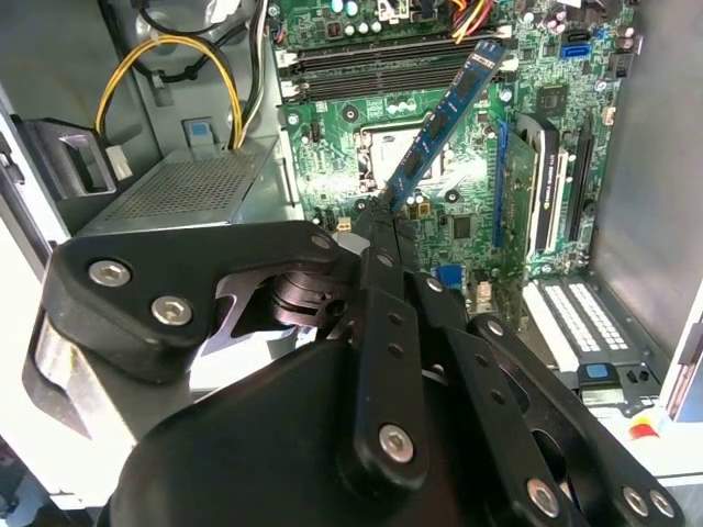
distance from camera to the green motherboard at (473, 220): 36.7 cm
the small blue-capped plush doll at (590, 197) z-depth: not in frame
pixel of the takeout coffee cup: not in frame
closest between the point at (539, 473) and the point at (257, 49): the point at (539, 473)
